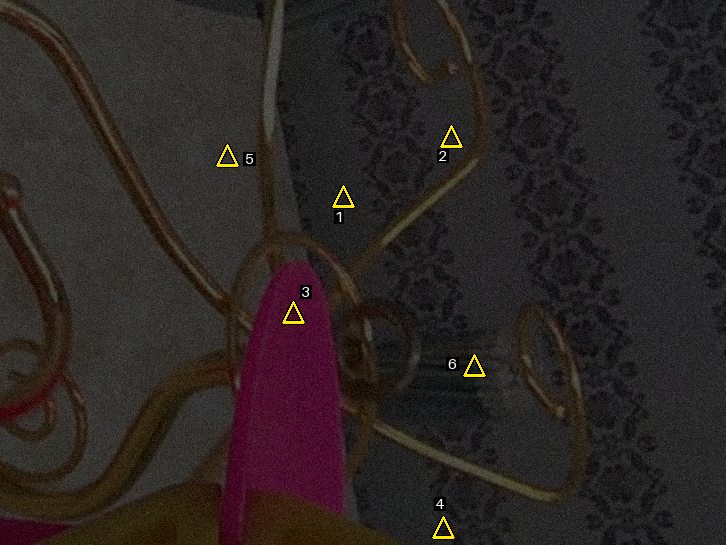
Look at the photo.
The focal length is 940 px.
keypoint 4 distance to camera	88 centimeters
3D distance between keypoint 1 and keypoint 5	17 centimeters
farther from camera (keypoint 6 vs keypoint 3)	Keypoint 6
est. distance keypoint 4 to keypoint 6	25 centimeters
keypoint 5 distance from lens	76 centimeters
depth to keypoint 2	85 centimeters
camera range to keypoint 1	90 centimeters
